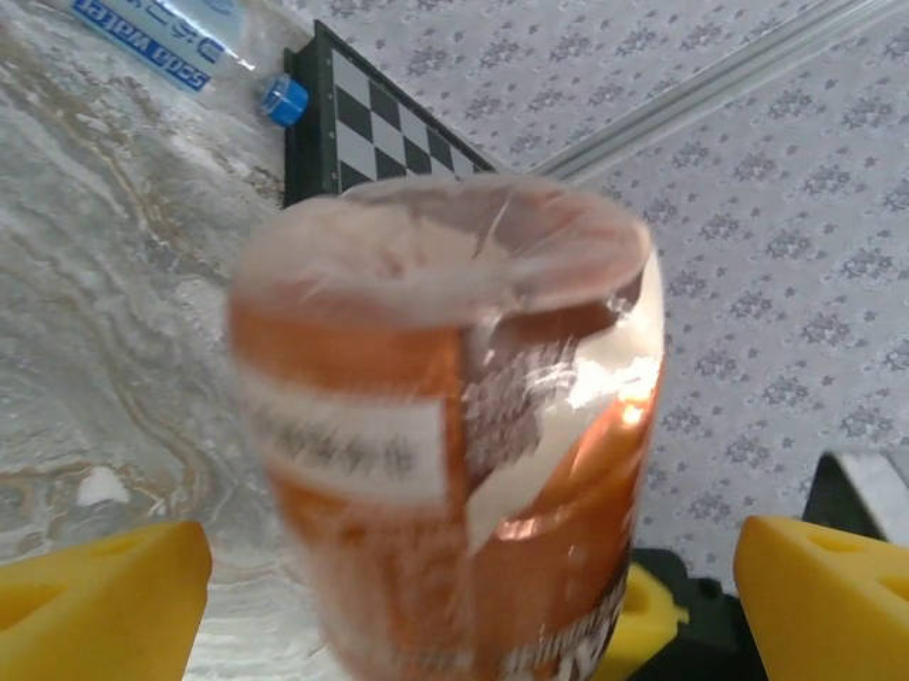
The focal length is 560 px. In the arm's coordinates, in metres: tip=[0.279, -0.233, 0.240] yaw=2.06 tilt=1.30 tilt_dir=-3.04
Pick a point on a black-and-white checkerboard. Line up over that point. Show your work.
Black-and-white checkerboard: pixel (361, 134)
Going straight down, the gripper lands at: (469, 550)
Error right in the image ≈ 0.078 m (measured in the arm's xy plane; from this camera angle, the point appears left of the landing spot)
Error up in the image ≈ 0.382 m
Image right, in the arm's axes = (cos(yaw), sin(yaw)) = (cos(2.06), sin(2.06)) = (-0.470, 0.883)
Image up, in the arm's axes = (-sin(yaw), cos(yaw)) = (-0.883, -0.470)
Move = error right × image right + error up × image up = 0.078 × (-0.470, 0.883) + 0.382 × (-0.883, -0.470) = (-0.374, -0.111) m
New position = tip + move = (0.279, -0.233) + (-0.374, -0.111) = (-0.095, -0.344) m
Length of the move = √((-0.374)² + (-0.111)²) = 0.390 m
Already lined up (within 0.02 m)? 0.390 ≥ 0.02, so no
